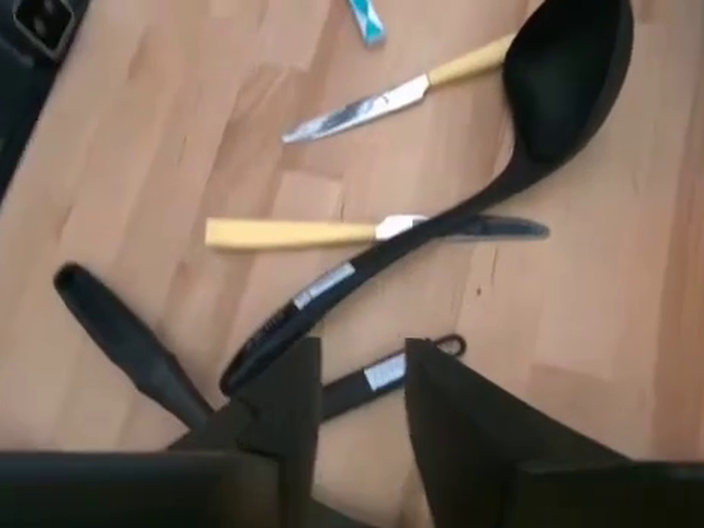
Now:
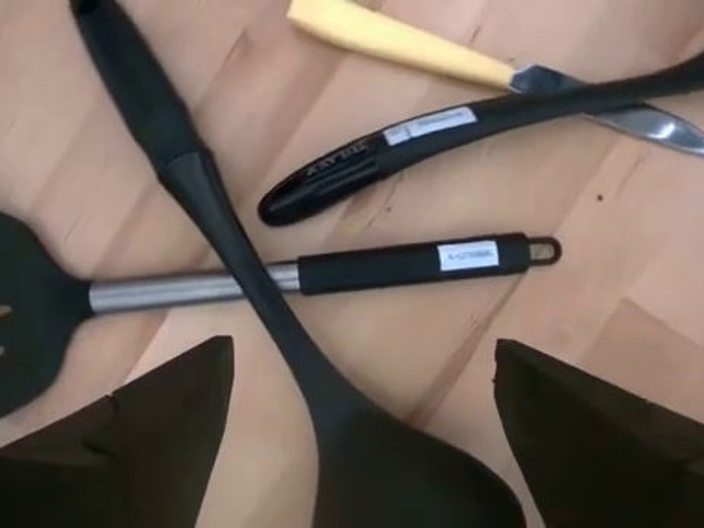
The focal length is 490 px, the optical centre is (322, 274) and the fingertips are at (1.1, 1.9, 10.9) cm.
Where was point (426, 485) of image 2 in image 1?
out of view
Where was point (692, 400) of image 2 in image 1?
[629, 427]
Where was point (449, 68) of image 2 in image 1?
[331, 239]
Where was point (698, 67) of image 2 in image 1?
[501, 182]
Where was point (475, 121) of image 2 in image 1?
[354, 272]
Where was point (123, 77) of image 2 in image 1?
[98, 322]
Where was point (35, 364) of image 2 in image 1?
out of view
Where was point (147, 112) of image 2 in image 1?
[120, 342]
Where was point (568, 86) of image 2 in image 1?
[417, 222]
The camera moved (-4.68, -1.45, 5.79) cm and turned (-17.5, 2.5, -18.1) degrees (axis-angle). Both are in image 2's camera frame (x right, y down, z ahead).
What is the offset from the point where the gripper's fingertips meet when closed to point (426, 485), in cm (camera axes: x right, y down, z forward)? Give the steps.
Same point in image 1: out of view, so can't triangulate
Depth by eye ≈ 21.9 cm
Right of the camera = (x - centre x) · depth / focal length = (426 - 322) · 21.9 / 490 = 4.6 cm
Down from the camera = (y - centre y) · depth / focal length = (485 - 274) · 21.9 / 490 = 9.4 cm
From the fingertips = (right, down, depth) - fingertips = (4.6, 9.4, 21.9) - (1.1, 1.9, 10.9) = (3.5, 7.5, 11.0) cm
Would the fingertips close on that exact spot? no
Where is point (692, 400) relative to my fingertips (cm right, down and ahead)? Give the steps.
Same point in image 1: (629, 427)
Lens distortion: small
Without the rotation = (629, 427) rotated by (17.5, -2.5, 18.1) degrees = (546, 349)
Disparity in x = 546 - 692 = -146 px
Pixels from centre = 546 - 322 = 224 px
Depth = (focal length · move right - pixels from centre · move ahead) / disparity = (490 · (-4.68) - 224 · 5.79) / (-146) = (-2293.2 - 1296.96) / (-146) = -3590.16 / (-146) = 24.6 cm
Right of the camera ≈ 18.8 cm
Down from the camera ≈ 6.4 cm
From the fingertips = (right, down, depth) - fingertips = (18.8, 6.4, 24.6) - (1.1, 1.9, 10.9) = (17.7, 4.5, 13.7) cm
Would the fingertips close on that exact spot? no
